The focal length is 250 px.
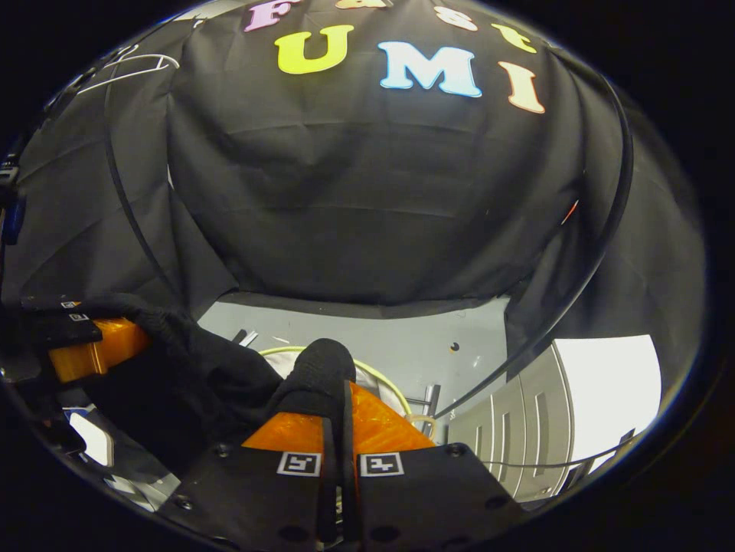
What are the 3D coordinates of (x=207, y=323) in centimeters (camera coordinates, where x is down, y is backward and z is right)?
(26.2, -97.9, -76.3)

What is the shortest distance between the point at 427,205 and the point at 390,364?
2.378 ft

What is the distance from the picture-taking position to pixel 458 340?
1.086 metres

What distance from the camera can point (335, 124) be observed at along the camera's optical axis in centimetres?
62.2

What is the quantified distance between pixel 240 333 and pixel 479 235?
1.131m

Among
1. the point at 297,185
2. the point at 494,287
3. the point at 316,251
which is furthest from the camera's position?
the point at 494,287

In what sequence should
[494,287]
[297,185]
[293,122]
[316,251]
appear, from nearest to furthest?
[293,122] → [297,185] → [316,251] → [494,287]

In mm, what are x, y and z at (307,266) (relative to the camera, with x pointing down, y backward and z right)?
(-45, -976, -244)

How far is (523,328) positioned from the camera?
104.4cm

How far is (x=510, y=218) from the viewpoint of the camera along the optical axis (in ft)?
2.780

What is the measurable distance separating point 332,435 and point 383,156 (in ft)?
2.597

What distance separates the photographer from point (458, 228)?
86.2 centimetres

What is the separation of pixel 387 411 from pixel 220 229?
1008 millimetres

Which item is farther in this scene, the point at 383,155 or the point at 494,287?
the point at 494,287

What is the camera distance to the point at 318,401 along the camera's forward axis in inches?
4.11

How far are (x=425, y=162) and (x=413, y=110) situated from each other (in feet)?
0.664

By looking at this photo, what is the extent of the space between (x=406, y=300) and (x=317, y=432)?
1.076 meters

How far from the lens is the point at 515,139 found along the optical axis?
23.73 inches

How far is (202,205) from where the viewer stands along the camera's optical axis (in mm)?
774

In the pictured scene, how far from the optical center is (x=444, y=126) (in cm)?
61.5

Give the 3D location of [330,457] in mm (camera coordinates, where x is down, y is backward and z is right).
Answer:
(72, -63, -11)

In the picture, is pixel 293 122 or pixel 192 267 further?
pixel 192 267
